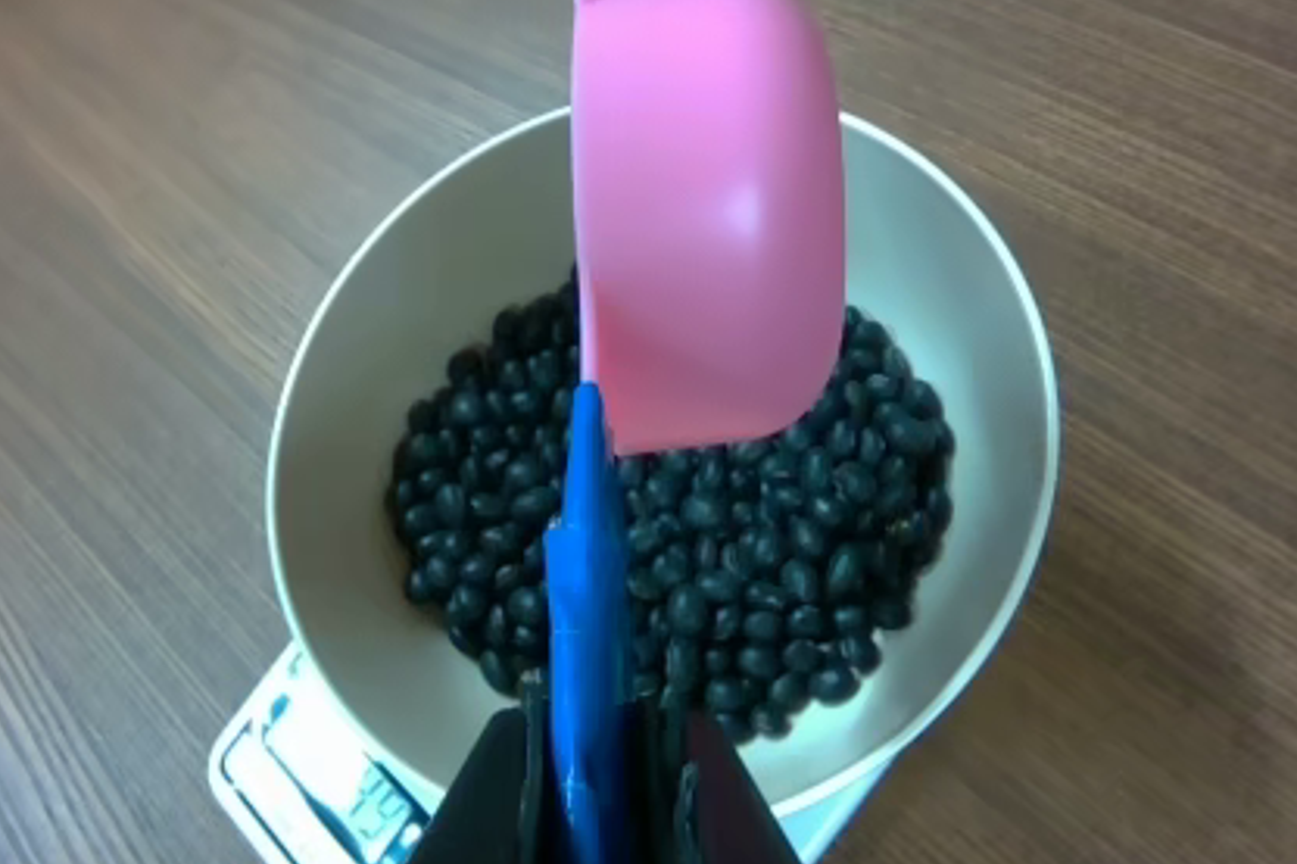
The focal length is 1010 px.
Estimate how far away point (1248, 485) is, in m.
0.266
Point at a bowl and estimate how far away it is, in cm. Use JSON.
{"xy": [469, 251], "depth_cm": 26.5}
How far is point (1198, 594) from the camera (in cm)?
25.9
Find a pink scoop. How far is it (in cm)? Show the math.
Position in the image: (703, 95)
Edge pixels: (575, 211), (842, 199)
Span in the image = √((842 - 575)² + (211 - 199)²) = 267 px
True span ≈ 3.5 cm
Depth = focal length · true span / span in the image = 1010 · 3.5 / 267 = 13.2 cm
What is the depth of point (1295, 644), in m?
0.249
